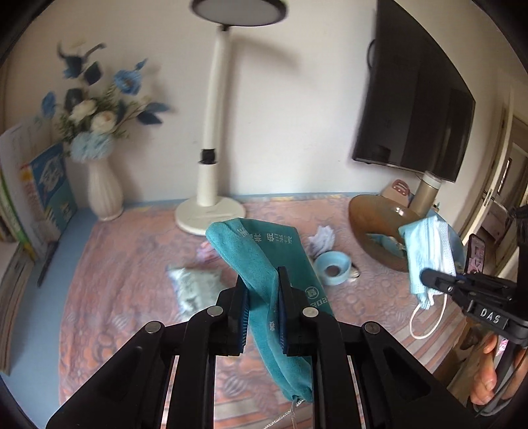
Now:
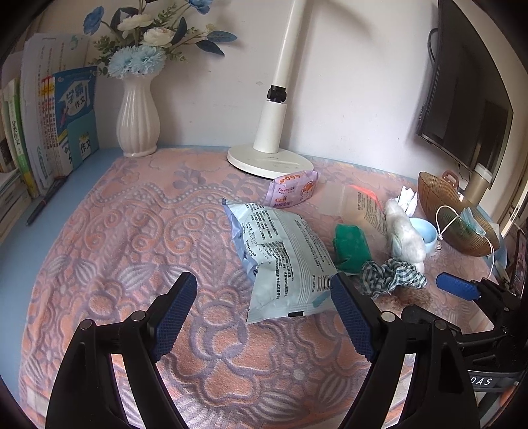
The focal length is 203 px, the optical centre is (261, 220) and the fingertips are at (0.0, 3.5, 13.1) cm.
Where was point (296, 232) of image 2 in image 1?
[205, 290]
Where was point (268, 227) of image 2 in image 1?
[189, 288]
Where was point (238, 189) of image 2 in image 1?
[181, 249]
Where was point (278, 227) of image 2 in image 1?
[195, 288]
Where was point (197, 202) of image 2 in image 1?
[153, 264]
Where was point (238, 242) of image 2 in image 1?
[176, 296]
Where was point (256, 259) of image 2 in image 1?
[184, 309]
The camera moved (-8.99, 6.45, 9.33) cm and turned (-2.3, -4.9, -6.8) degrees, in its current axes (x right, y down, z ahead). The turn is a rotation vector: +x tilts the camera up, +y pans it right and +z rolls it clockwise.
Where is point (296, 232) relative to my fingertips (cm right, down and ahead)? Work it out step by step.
In image 1: (205, 290)
Lens distortion: too large to triangulate
Estimated depth ~ 16.7 cm
Right of the camera = (x - centre x) * depth / focal length = (296 - 261) * 16.7 / 203 = 2.9 cm
Down from the camera = (y - centre y) * depth / focal length = (232 - 220) * 16.7 / 203 = 1.0 cm
From the fingertips = (right, down, depth) - fingertips = (2.9, 1.0, 16.7) - (0.0, 3.5, 13.1) = (2.9, -2.5, 3.6) cm
Between the fingers? no
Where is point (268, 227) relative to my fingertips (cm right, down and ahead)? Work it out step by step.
In image 1: (189, 288)
Lens distortion: too large to triangulate
Estimated depth ~ 16.7 cm
Right of the camera = (x - centre x) * depth / focal length = (268 - 261) * 16.7 / 203 = 0.6 cm
Down from the camera = (y - centre y) * depth / focal length = (227 - 220) * 16.7 / 203 = 0.6 cm
From the fingertips = (right, down, depth) - fingertips = (0.6, 0.6, 16.7) - (0.0, 3.5, 13.1) = (0.6, -2.9, 3.6) cm
Between the fingers? no
